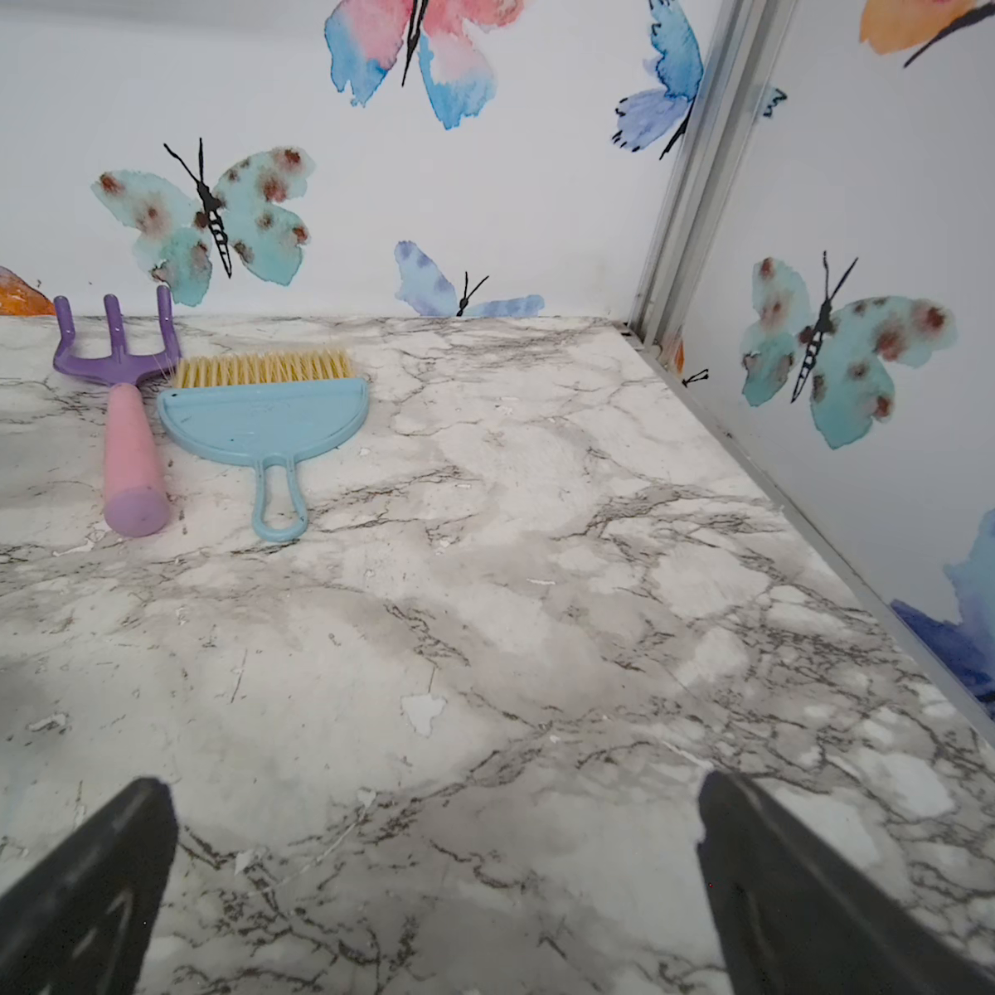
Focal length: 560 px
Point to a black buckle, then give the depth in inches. I'd need a view that shows the black buckle, and this one doesn't.
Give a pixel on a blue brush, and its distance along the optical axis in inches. (264, 412), 12.8 inches
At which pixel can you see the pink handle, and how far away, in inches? (131, 433), 10.8 inches
